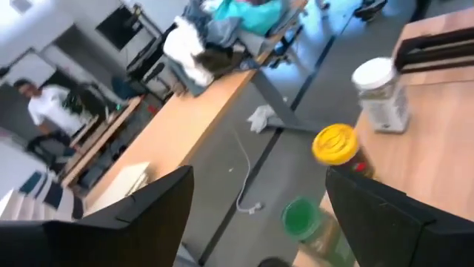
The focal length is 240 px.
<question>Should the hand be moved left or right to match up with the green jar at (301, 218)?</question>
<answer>right</answer>
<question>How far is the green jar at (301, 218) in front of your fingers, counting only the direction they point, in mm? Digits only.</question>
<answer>102</answer>
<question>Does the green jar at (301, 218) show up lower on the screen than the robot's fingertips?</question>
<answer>yes</answer>
